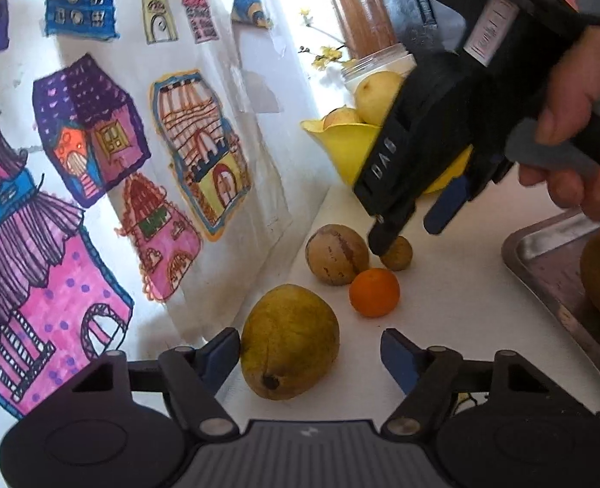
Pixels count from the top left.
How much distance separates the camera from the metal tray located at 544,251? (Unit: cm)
Approximately 19.3 cm.
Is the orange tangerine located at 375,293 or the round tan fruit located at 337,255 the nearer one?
The orange tangerine.
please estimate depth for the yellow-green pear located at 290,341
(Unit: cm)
The depth is 14.6 cm.
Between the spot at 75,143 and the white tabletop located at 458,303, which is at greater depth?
Farther: the white tabletop located at 458,303
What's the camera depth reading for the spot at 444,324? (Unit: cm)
Its depth is about 18.0 cm.
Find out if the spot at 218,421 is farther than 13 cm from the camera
No
